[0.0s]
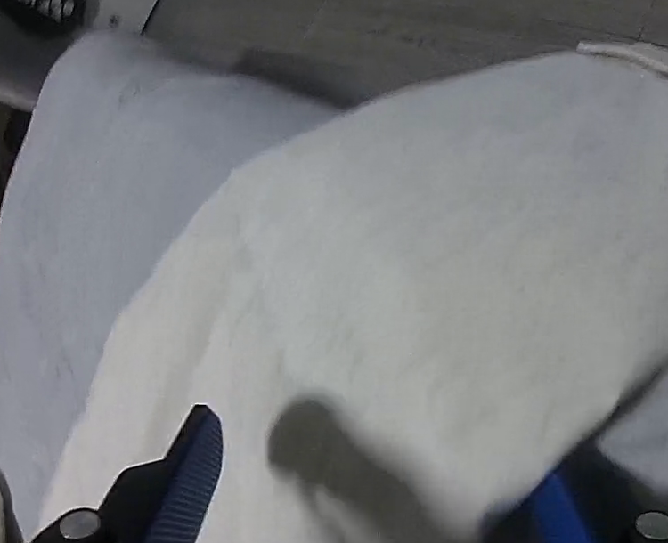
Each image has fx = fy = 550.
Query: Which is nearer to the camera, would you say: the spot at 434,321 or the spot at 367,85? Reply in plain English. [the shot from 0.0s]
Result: It's the spot at 434,321.
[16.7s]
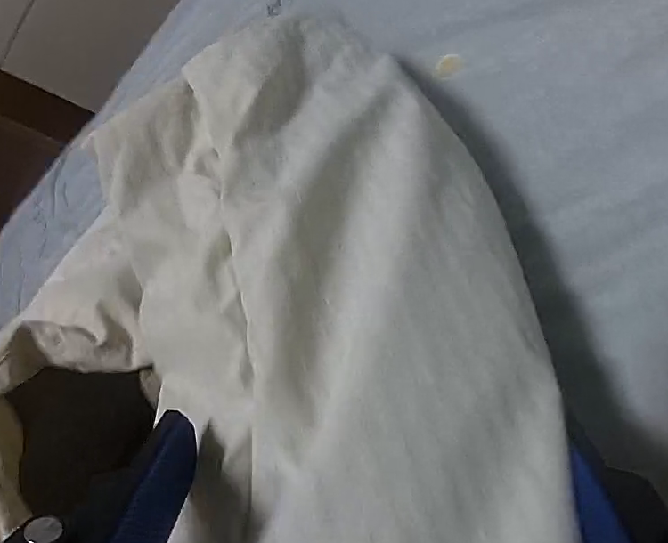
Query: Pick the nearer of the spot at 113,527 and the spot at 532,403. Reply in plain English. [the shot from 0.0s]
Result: The spot at 113,527 is closer to the camera.
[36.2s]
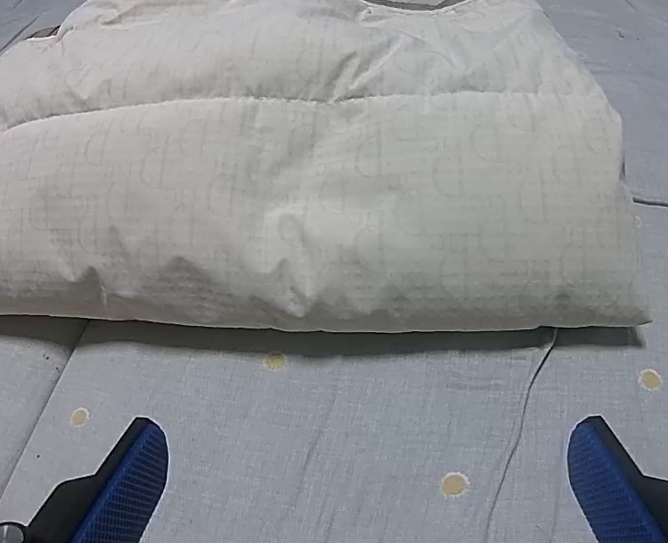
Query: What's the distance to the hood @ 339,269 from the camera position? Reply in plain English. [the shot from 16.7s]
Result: Estimated at 4.6 inches.
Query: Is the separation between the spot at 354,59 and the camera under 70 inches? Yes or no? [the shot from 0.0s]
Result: Yes.
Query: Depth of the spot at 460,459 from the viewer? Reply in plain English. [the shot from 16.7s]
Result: Roughly 3.6 inches.
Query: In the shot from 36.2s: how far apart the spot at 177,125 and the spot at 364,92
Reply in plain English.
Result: Looks like 3.9 inches.
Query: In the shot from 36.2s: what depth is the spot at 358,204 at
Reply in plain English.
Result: 10.1 inches or so.
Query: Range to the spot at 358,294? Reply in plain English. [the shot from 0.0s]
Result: The camera is 5.4 inches from the spot at 358,294.
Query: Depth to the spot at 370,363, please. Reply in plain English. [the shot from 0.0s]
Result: It's roughly 5.0 inches from the lens.
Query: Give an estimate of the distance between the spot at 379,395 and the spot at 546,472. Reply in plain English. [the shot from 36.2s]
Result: Best guess: 3.6 inches.
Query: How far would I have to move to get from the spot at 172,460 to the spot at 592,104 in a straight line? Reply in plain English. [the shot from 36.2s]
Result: That's roughly 11.1 inches.
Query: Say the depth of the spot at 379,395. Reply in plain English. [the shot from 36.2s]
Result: 10.6 inches, roughly.
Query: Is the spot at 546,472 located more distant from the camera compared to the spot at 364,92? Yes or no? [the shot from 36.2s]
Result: No.
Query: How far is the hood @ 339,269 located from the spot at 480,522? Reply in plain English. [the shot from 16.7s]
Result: ~2.3 inches
